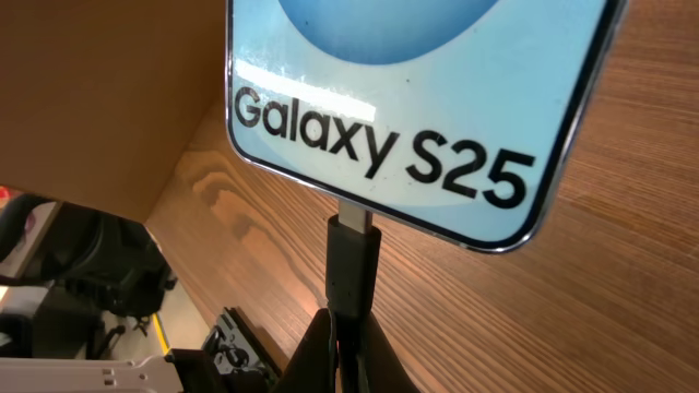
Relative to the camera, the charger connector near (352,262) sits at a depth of 8.6 cm.
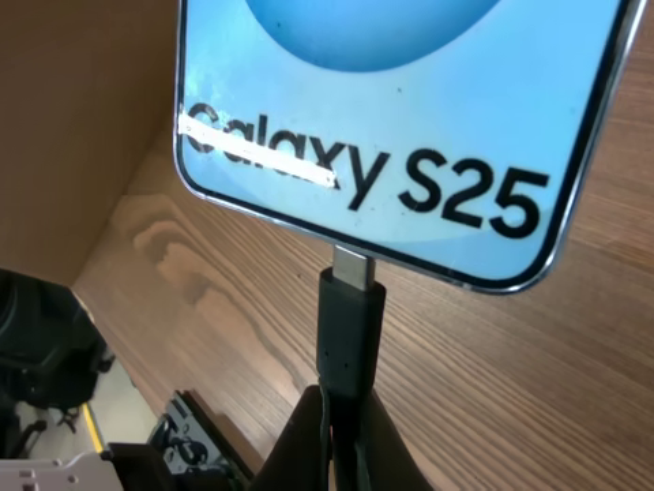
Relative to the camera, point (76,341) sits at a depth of 184.1 cm.
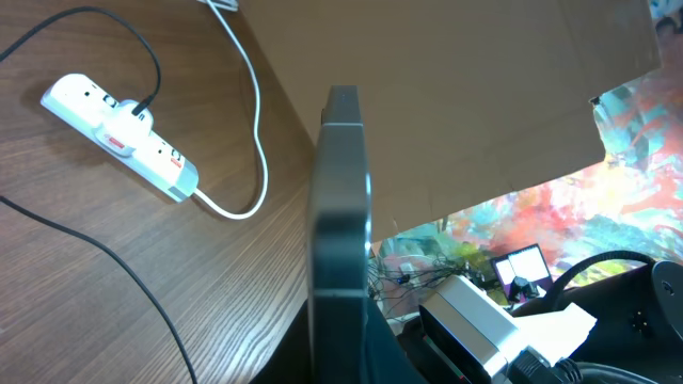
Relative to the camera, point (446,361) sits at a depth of 18.8 cm.
